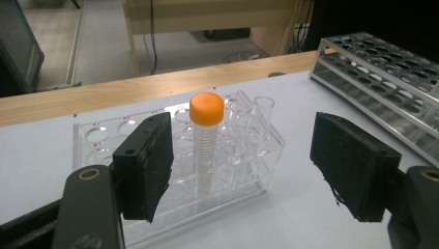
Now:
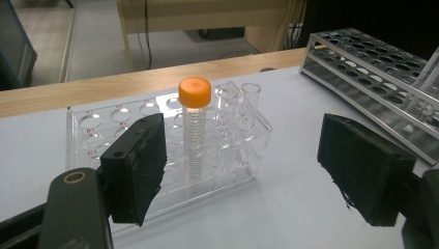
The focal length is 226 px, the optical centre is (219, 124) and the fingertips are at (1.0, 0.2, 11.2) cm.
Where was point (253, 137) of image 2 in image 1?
[265, 152]
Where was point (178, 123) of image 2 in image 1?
[188, 138]
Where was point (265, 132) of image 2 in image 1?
[278, 146]
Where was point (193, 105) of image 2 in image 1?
[204, 123]
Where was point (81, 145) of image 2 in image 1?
[87, 160]
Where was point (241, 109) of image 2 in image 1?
[253, 122]
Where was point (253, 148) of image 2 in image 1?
[264, 162]
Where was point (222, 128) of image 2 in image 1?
[233, 142]
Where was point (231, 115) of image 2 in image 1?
[243, 128]
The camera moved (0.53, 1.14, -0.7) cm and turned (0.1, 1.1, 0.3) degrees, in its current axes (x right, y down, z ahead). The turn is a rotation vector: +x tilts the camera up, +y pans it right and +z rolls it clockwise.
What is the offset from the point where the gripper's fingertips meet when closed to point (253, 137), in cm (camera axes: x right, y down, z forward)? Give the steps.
In image 1: (265, 152)
Lens distortion: small
Without the rotation = (265, 152) rotated by (-0.1, -1.1, -0.3) degrees = (261, 152)
Disparity in y = 152 − 137 = 15 px
Pixels from centre = 152 − 124 = 28 px
Depth = (focal length × move down − pixels from centre × move ahead) ÷ disparity = (226 × 1.14 − 28 × (-0.7)) ÷ 15 = (257.64 − (-19.6)) ÷ 15 = 277.24 ÷ 15 = 18.5 cm
Right of the camera = (x − centre x) × depth ÷ focal length = (253 − 219) × 18.5 ÷ 226 = 2.8 cm
Down from the camera = (y − centre y) × depth ÷ focal length = (137 − 124) × 18.5 ÷ 226 = 1.1 cm
Offset = (right, down, depth) − fingertips = (2.8, 1.1, 18.5) − (1.0, 0.2, 11.2) = (1.8, 0.9, 7.3) cm
Between the fingers? no
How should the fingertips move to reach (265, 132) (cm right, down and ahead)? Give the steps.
In image 1: (278, 146)
Lens distortion: small
Without the rotation = (278, 146) rotated by (-0.1, -1.1, -0.3) degrees = (274, 146)
Disparity in y = 146 − 132 = 14 px
Pixels from centre = 146 − 124 = 22 px
Depth = (focal length × move down − pixels from centre × move ahead) ÷ disparity = (226 × 1.14 − 22 × (-0.7)) ÷ 14 = (257.64 − (-15.4)) ÷ 14 = 273.04 ÷ 14 = 19.5 cm
Right of the camera = (x − centre x) × depth ÷ focal length = (265 − 219) × 19.5 ÷ 226 = 4.0 cm
Down from the camera = (y − centre y) × depth ÷ focal length = (132 − 124) × 19.5 ÷ 226 = 0.7 cm
Offset = (right, down, depth) − fingertips = (4.0, 0.7, 19.5) − (1.0, 0.2, 11.2) = (3.0, 0.5, 8.3) cm
Between the fingers? no
